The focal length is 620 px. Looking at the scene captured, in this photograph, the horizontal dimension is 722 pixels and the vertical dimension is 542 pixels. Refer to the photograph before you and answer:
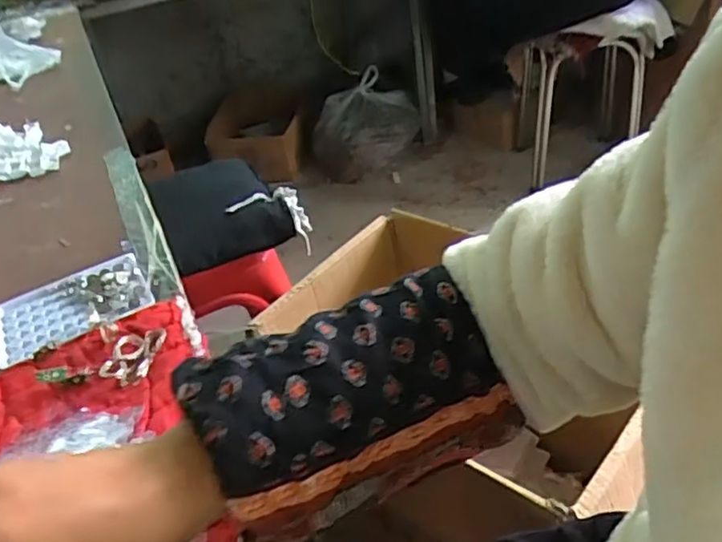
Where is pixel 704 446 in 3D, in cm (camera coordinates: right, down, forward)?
(12.0, 6.1, 21.3)

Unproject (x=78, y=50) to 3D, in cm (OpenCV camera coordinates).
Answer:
(-55.9, -43.7, 126.5)

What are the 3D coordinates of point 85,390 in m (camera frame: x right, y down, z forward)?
(-0.211, 0.091, 0.488)

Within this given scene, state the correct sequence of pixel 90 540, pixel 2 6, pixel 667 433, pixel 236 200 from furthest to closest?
pixel 2 6
pixel 236 200
pixel 90 540
pixel 667 433

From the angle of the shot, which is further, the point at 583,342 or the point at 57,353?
the point at 57,353

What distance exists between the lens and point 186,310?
21.49 inches

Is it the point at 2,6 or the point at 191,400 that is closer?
the point at 191,400

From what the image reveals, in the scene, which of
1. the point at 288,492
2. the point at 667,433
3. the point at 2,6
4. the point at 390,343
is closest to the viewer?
the point at 667,433

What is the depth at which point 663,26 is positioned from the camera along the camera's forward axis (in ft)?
5.02

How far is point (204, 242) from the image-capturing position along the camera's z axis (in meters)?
1.00

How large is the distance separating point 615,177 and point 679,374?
104 millimetres

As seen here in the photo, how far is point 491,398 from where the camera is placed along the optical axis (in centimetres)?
33.8

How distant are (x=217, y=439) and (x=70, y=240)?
1.584ft

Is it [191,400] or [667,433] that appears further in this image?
[191,400]

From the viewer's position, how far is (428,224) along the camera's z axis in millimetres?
968

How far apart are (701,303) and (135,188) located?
64.8cm

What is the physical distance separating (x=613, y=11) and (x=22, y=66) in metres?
1.36

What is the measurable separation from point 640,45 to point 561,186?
149.1 cm

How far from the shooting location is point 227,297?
108.0 cm

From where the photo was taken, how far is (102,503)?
10.35 inches

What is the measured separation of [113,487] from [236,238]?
30.05 inches

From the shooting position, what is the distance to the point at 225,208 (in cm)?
107.2

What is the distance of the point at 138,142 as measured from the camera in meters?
2.13
